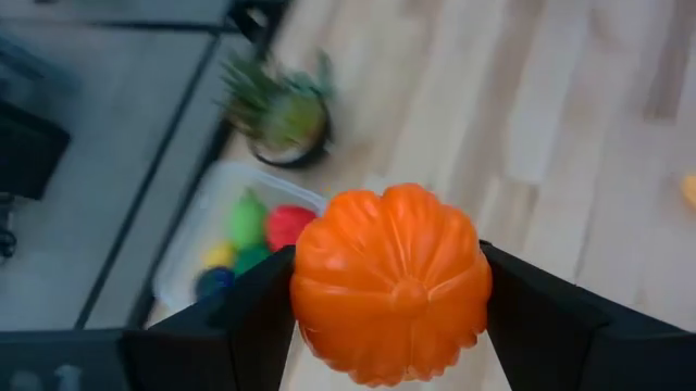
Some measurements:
- farther from viewpoint the orange toy pumpkin at <390, 285> vs the spot at pixel <395, 149>: the spot at pixel <395, 149>
- the spot at pixel <131, 125> observed depth: 2174 millimetres
- distance camera to the spot at pixel <216, 355>: 57 millimetres
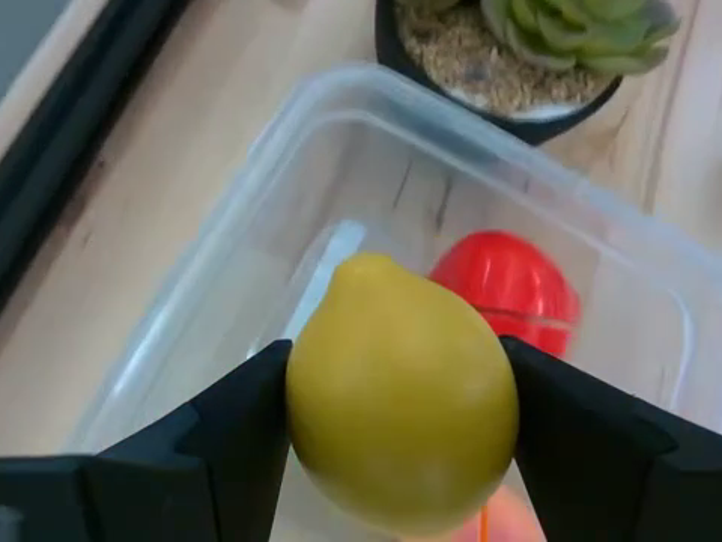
- farther from viewpoint the spot at pixel <310, 432> vs the spot at pixel <621, 146>: the spot at pixel <621, 146>
- the tupperware at <621, 271> observed depth: 236 millimetres
- distance camera to the spot at pixel <316, 268>: 209 millimetres
